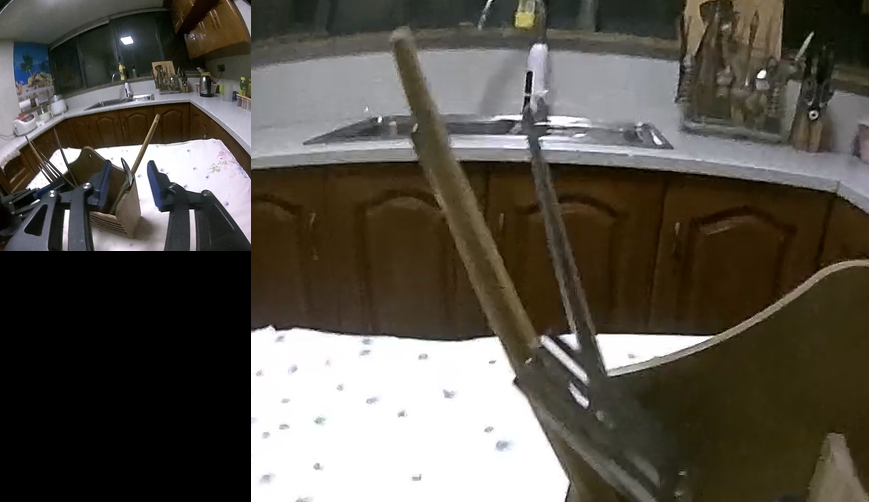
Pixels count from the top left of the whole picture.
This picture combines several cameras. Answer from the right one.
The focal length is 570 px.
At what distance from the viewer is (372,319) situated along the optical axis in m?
1.269

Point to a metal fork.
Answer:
(607, 422)

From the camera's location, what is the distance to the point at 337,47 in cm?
177.0

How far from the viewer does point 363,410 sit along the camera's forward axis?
1.500 ft

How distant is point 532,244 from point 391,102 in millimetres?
871

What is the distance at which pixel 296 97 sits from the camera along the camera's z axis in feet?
5.772

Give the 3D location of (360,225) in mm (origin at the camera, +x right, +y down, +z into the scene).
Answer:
(-436, -68, 1225)

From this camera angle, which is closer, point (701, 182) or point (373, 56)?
point (701, 182)

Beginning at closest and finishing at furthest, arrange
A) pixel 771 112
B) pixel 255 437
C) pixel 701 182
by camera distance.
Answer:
pixel 255 437 → pixel 701 182 → pixel 771 112

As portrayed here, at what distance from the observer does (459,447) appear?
421mm

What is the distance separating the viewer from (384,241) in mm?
1224

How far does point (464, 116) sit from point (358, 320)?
2.447ft

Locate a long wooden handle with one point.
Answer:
[468, 227]

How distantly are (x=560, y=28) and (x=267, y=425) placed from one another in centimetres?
154.3

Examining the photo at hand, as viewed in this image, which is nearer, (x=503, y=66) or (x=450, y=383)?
(x=450, y=383)

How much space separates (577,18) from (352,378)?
58.11 inches

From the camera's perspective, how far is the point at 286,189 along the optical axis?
1218 millimetres

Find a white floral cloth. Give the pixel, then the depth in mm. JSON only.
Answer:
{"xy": [273, 477], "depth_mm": 375}

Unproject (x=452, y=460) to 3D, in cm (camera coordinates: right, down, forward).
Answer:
(-8.3, 14.7, 40.5)

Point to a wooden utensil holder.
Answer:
(784,440)

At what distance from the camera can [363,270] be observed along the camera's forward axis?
1.247 m
